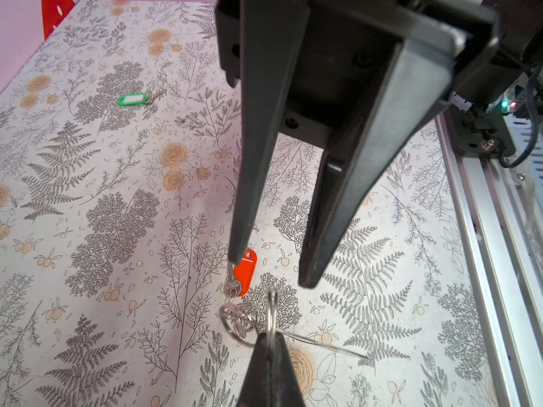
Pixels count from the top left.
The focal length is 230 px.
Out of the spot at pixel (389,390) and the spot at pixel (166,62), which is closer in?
The spot at pixel (389,390).
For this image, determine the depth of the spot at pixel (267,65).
Approx. 0.071 m.
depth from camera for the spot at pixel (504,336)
Approx. 0.218 m.
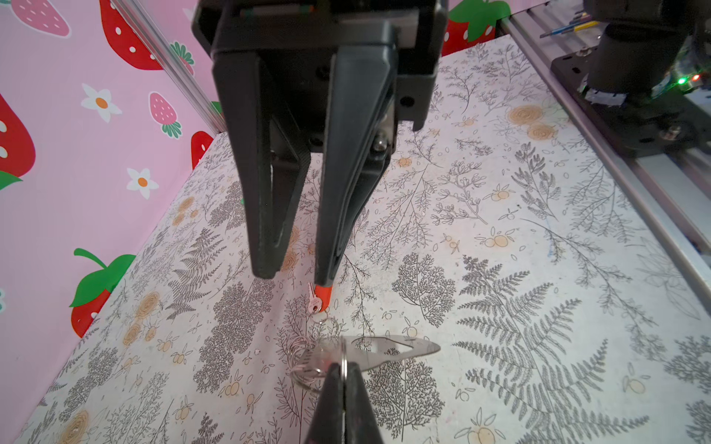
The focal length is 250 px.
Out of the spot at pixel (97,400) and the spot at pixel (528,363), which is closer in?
The spot at pixel (528,363).
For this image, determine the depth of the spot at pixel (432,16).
Approx. 0.087 m.
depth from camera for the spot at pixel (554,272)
Approx. 0.215 m.
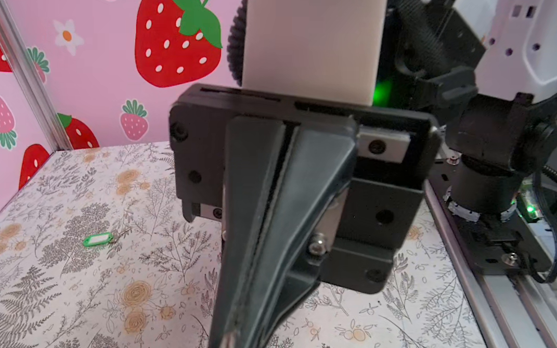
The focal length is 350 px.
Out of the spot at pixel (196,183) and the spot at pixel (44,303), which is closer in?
The spot at pixel (196,183).
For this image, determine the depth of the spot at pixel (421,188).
Approx. 0.145 m.
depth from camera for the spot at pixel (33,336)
Approx. 0.357 m.
